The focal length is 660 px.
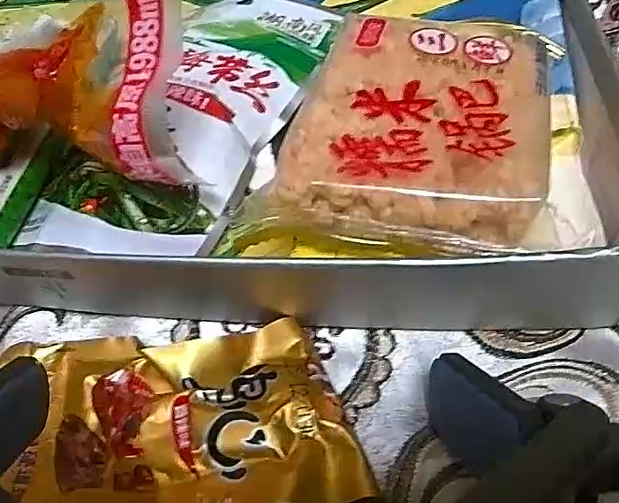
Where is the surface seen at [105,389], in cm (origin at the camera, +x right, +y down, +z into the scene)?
(-5.5, 3.8, 17.1)

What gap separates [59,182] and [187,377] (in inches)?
3.72

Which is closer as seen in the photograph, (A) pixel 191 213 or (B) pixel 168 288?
(B) pixel 168 288

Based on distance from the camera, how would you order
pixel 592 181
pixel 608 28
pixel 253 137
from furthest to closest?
pixel 608 28 → pixel 253 137 → pixel 592 181

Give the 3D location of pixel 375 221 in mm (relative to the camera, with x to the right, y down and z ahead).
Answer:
(17, -8, 174)

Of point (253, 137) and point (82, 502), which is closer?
point (82, 502)

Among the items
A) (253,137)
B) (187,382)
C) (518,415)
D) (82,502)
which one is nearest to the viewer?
(518,415)

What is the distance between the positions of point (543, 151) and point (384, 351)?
7.0 cm

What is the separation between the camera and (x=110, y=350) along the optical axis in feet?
0.593

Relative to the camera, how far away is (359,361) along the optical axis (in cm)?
17.3

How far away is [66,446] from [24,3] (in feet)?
0.933

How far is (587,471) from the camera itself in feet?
0.251

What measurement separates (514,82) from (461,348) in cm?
8.6

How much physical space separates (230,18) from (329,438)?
19.2 cm

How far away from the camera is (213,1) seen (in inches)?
12.15

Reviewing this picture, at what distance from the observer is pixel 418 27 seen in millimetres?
223

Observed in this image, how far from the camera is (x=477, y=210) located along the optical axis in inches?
6.52

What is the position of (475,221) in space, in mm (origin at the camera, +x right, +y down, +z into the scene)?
(43, -7, 166)

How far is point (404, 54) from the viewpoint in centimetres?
21.2

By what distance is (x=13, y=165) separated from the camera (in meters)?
0.218

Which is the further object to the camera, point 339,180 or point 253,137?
point 253,137

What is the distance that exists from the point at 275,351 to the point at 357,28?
11.9 cm

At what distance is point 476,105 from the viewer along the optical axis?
0.627ft
